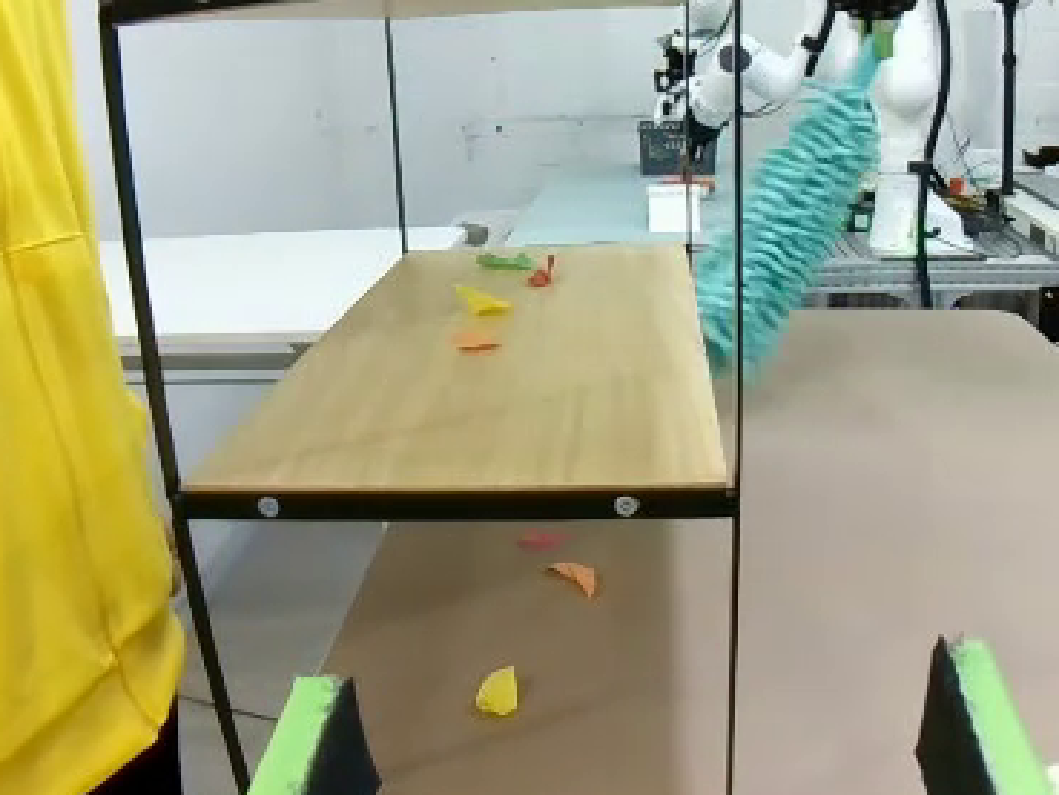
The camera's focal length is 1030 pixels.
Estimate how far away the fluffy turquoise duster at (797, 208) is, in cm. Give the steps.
Real size: about 8.8 cm
Edges: (747, 179), (838, 233)
Size in pixels = sqrt((838 - 747)^2 + (233 - 179)^2) = 106 px
Distance from the camera = focal length * real size / size in pixels = 1030 * 8.8 / 106 = 85.5 cm
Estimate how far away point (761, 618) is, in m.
0.554
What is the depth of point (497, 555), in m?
0.638
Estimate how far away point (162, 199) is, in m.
2.127
